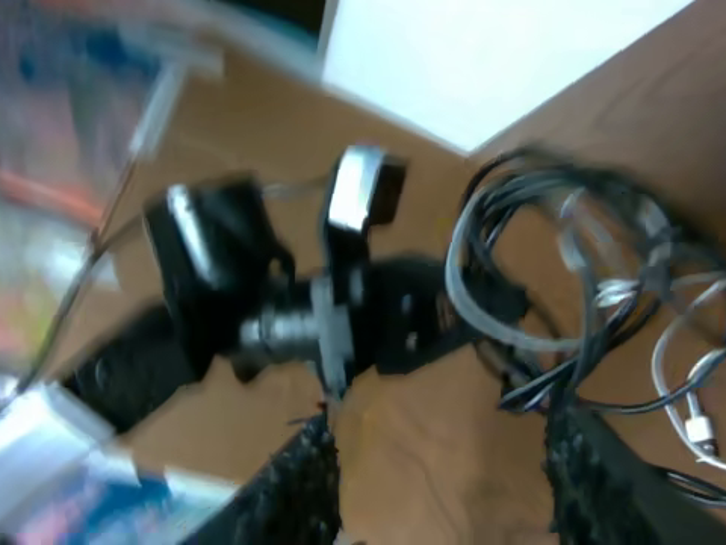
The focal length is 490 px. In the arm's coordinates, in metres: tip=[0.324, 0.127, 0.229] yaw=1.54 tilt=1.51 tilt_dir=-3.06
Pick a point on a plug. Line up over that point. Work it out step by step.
Plug: pixel (698, 426)
Where the gripper would land: right of the image
Gap right in the image ≈ -0.067 m
Gap up in the image ≈ 0.152 m
Image right, in the arm's axes = (cos(yaw), sin(yaw)) = (cos(1.54), sin(1.54)) = (0.031, 1.000)
Image up, in the arm's axes = (-sin(yaw), cos(yaw)) = (-1.000, 0.031)
Move = gap right × image right + gap up × image up = -0.067 × (0.031, 1.000) + 0.152 × (-1.000, 0.031) = (-0.154, -0.062) m
Target = tip + move = (0.324, 0.127) + (-0.154, -0.062) = (0.170, 0.065) m
Distance to move = √((-0.154)² + (-0.062)²) = 0.166 m
Lined up already (within 0.02 m)? 0.166 ≥ 0.02, so no
